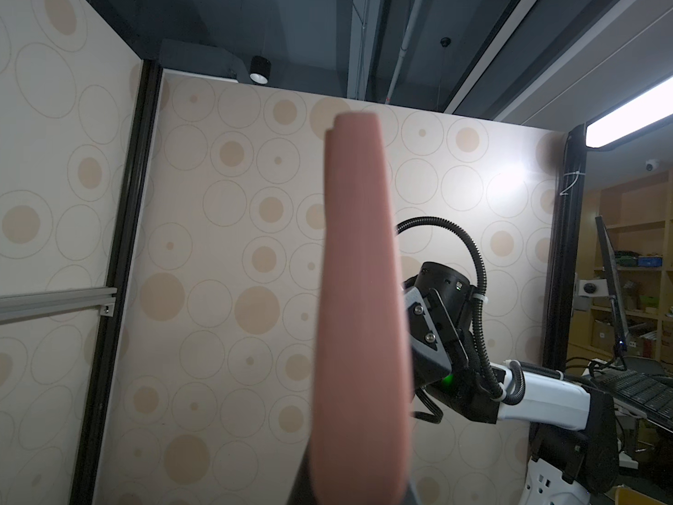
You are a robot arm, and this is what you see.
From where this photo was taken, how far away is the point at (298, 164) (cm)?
74.4
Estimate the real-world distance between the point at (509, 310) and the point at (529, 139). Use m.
0.391
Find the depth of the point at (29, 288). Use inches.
21.6
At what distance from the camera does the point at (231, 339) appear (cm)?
72.9
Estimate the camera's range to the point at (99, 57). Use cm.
63.1
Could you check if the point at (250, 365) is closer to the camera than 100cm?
yes
